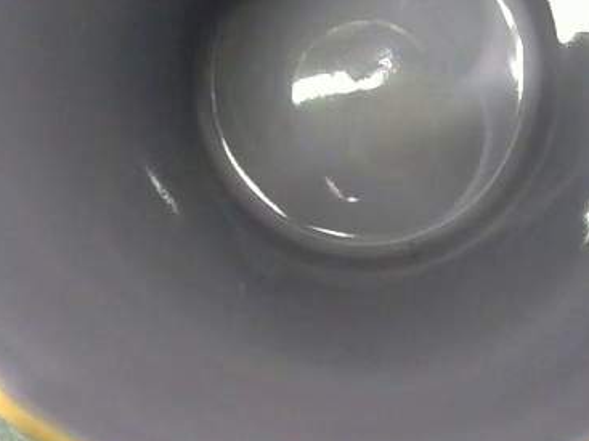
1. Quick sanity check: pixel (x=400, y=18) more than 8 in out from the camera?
No.
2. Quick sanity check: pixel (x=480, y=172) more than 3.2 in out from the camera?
Yes.
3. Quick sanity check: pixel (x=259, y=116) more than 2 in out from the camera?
Yes.
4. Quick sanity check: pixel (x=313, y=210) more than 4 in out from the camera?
Yes.
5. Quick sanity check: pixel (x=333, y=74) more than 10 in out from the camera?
No.
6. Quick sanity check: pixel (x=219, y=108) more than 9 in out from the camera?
No.
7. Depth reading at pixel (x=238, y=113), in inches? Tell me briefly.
About 6 in.
